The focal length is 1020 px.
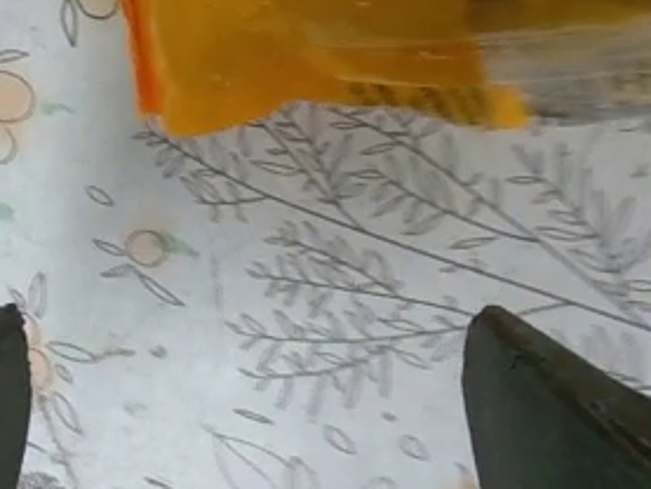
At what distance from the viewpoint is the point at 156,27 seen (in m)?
0.147

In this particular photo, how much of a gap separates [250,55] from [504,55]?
3.4cm

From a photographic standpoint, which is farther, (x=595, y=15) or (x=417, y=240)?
(x=417, y=240)

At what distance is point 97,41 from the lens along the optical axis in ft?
0.654

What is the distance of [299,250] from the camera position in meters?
0.206

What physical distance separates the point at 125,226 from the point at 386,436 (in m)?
0.070

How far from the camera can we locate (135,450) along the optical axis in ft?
0.737

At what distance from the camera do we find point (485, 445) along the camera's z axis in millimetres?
140

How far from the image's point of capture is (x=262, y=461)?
0.221 meters

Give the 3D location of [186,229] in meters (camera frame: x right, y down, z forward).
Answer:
(-0.029, -0.003, 0.208)

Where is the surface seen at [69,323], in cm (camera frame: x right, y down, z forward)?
(-5.6, 1.7, 21.8)

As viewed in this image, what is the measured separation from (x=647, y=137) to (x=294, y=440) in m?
0.094

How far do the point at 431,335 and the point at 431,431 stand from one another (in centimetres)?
2.1

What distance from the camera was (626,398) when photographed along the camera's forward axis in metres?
0.108

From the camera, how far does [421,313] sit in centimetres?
20.7

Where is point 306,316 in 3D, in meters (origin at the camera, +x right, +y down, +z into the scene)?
(-0.004, 0.015, 0.210)

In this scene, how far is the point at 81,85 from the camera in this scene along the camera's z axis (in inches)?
7.97

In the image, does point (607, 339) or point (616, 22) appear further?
point (607, 339)

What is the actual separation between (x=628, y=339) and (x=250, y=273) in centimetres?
7.5

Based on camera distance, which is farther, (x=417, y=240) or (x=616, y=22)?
(x=417, y=240)

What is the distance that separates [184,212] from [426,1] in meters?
0.094
